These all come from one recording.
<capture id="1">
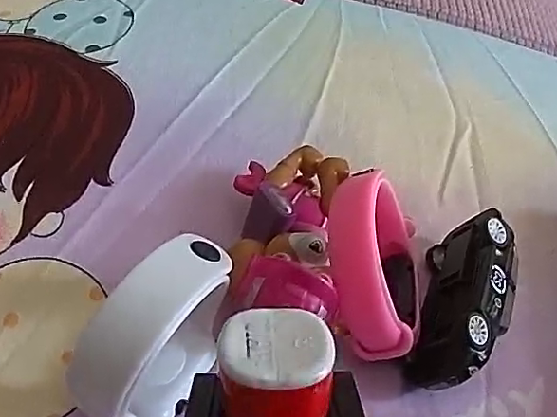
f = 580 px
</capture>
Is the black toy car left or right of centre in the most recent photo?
right
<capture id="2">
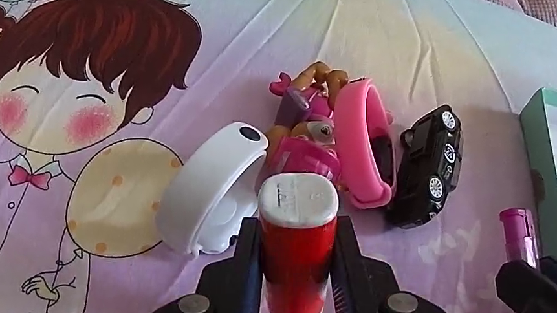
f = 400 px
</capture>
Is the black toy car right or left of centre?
right
